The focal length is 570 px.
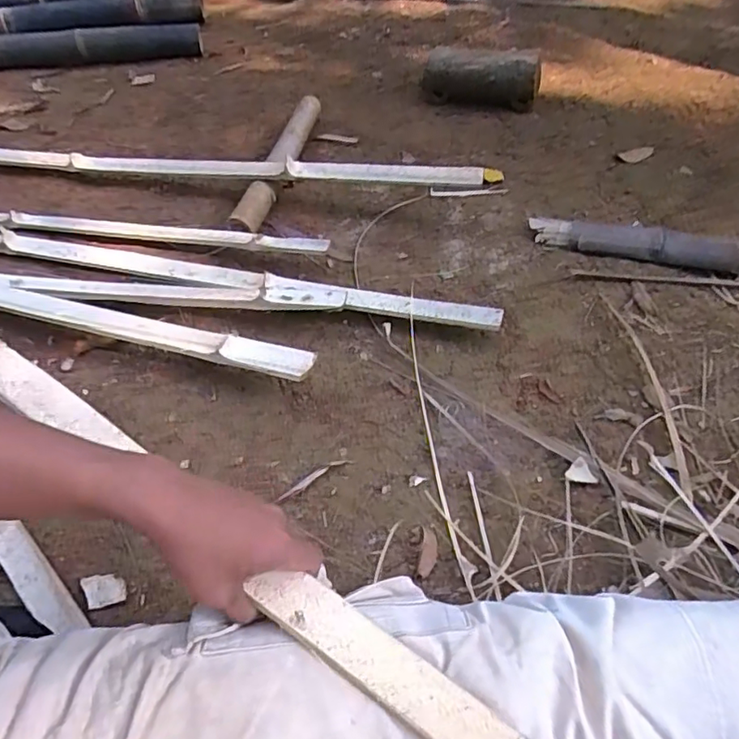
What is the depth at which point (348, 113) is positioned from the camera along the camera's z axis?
1.554 m

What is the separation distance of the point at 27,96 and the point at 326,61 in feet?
2.999

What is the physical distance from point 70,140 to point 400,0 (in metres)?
1.472

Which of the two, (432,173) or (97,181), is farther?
(97,181)

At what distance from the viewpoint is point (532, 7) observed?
2056 millimetres

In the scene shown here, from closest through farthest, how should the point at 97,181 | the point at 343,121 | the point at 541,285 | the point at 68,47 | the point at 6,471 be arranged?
the point at 6,471 < the point at 541,285 < the point at 97,181 < the point at 343,121 < the point at 68,47

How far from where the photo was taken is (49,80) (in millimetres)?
1829

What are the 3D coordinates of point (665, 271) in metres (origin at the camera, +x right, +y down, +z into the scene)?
(0.531, -0.175, 1.028)

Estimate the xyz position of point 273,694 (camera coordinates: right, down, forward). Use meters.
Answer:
(-0.063, 0.213, 0.375)

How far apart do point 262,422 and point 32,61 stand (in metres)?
1.823

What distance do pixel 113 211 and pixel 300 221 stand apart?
423mm

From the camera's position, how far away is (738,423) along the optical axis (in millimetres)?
781

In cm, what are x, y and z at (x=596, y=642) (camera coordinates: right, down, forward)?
(17.1, 20.6, 43.2)

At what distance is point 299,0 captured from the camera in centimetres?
236.0

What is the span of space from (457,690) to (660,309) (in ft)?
2.584

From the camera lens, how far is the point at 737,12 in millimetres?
1908

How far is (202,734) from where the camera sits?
0.355m

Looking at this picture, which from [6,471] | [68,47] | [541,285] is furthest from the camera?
[68,47]

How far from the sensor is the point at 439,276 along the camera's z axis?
3.488ft

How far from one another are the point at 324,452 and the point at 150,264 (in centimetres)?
52.4

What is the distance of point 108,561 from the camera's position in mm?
683

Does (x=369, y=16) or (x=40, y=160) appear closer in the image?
(x=40, y=160)

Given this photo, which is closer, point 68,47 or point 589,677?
point 589,677
